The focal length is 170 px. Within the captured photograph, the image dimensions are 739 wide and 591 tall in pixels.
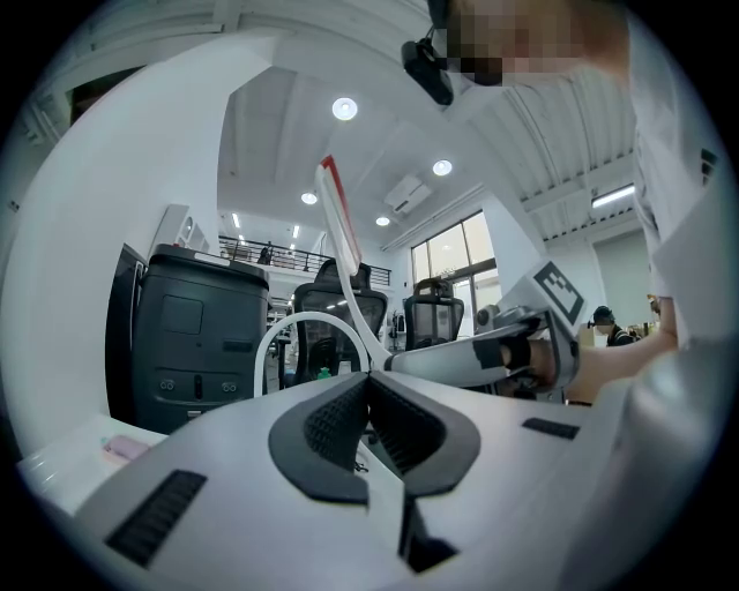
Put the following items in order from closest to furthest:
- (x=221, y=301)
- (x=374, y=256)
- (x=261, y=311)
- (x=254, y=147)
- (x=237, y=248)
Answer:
(x=221, y=301)
(x=261, y=311)
(x=254, y=147)
(x=237, y=248)
(x=374, y=256)

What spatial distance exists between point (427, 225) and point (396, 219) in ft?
3.457

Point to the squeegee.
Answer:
(336, 219)

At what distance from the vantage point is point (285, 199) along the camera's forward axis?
4.626m

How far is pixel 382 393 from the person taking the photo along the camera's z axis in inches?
3.64

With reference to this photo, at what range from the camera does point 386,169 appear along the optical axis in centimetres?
389.4

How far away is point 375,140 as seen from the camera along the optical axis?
3224 millimetres

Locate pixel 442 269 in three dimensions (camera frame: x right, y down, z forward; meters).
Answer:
(2.201, -0.691, 4.847)

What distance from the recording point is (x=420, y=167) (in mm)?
3713

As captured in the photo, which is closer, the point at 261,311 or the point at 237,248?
the point at 261,311

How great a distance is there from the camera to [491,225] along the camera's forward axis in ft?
10.624

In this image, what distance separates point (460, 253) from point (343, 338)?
460.3cm

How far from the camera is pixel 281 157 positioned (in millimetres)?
3498

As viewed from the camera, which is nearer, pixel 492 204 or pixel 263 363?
pixel 263 363

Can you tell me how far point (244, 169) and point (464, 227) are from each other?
20.720 ft

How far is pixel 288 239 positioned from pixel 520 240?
6.363 metres

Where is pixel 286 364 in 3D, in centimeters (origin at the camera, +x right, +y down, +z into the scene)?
(-51.3, 45.3, 99.9)

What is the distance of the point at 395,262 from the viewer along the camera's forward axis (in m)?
6.600
